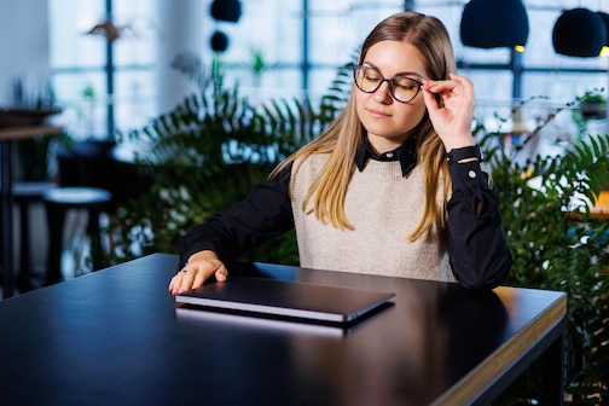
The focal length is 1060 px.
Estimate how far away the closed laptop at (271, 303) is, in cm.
174.6
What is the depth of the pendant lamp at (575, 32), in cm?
381.1
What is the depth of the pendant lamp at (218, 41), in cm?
866.8
